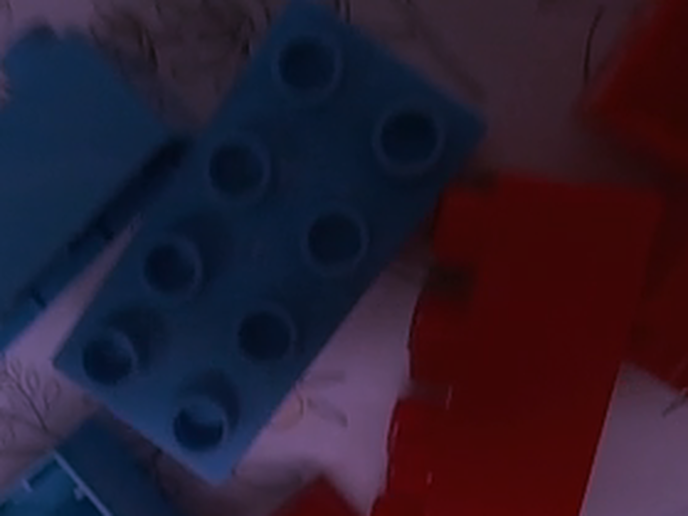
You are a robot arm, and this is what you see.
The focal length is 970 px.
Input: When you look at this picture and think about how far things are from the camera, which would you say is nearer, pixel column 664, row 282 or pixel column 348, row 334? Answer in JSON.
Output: {"estimate": "pixel column 664, row 282"}
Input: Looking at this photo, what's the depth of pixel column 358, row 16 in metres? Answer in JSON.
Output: {"estimate_m": 0.150}
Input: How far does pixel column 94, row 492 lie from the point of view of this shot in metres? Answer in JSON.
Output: {"estimate_m": 0.135}
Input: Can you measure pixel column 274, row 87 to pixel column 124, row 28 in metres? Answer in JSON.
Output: {"estimate_m": 0.035}
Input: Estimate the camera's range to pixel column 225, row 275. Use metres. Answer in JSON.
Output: {"estimate_m": 0.134}
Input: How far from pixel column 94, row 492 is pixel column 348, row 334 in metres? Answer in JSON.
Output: {"estimate_m": 0.047}
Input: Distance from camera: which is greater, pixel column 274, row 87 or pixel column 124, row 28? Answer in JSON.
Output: {"estimate": "pixel column 124, row 28"}
